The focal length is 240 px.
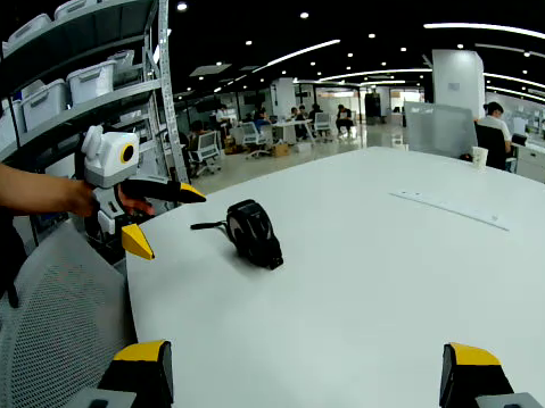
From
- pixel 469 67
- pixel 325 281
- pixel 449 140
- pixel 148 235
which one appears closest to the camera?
pixel 325 281

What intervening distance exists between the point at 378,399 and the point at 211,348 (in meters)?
0.169

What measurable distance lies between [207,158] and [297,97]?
2820 millimetres

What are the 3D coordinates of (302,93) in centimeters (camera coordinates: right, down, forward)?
(62.3, -264.8, 530.2)

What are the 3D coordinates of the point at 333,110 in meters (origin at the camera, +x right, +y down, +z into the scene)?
(1.354, -2.197, 5.180)

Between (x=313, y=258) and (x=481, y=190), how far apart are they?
53.7cm

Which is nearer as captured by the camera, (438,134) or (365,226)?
(365,226)

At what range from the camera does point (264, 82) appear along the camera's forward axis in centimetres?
545.3

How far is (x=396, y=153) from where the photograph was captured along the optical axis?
3.060 feet

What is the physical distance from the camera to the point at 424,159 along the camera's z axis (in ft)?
2.635

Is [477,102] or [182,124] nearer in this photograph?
[477,102]

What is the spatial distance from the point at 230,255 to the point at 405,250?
273 millimetres

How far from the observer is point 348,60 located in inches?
192.61

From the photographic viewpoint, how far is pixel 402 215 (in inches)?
16.13

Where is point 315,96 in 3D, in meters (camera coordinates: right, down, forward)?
(0.920, -2.530, 5.140)

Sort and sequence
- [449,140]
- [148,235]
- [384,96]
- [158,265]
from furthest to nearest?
[384,96]
[449,140]
[148,235]
[158,265]

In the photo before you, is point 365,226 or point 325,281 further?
point 365,226

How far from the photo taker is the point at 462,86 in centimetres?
332.5

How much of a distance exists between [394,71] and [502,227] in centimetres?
584.5

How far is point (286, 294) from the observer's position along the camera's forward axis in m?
0.273

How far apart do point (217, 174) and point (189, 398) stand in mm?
3980

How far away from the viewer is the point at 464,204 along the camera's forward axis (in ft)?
1.356

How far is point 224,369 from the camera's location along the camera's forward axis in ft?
0.606
